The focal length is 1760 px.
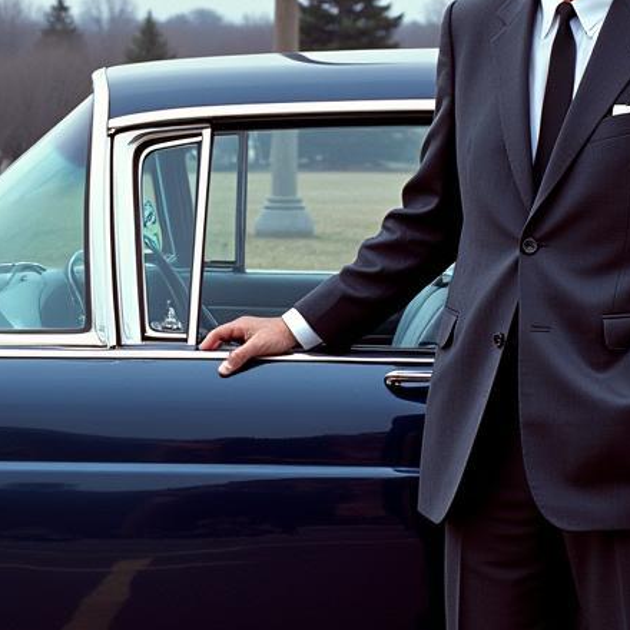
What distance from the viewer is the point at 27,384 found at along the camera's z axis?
3.18m

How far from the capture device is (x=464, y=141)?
270cm

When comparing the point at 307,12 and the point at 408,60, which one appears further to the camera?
the point at 307,12

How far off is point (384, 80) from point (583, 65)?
87 cm

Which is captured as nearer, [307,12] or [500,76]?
[500,76]

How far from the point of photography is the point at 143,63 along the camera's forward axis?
3715 millimetres

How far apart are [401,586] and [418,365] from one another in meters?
0.40

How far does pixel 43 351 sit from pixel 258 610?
0.62 meters

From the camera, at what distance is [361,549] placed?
10.2ft

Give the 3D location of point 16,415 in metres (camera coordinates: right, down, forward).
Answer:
(-0.54, 0.18, 3.14)

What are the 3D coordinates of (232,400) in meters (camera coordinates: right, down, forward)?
(-0.15, 0.15, 3.14)

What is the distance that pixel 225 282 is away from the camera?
3.52 meters

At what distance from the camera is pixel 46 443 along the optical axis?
10.3ft

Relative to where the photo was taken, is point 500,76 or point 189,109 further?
point 189,109

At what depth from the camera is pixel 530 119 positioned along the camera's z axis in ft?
8.58

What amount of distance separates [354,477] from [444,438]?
46 centimetres

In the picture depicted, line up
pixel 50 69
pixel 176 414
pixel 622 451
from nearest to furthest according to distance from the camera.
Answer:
pixel 622 451, pixel 176 414, pixel 50 69

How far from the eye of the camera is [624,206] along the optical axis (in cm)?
251

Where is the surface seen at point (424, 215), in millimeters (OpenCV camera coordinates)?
(176, -161, 2863)

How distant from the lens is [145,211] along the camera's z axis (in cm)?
332

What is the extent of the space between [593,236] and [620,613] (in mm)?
550

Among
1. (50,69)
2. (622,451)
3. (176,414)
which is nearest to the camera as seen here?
(622,451)

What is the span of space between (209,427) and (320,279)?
1011 mm
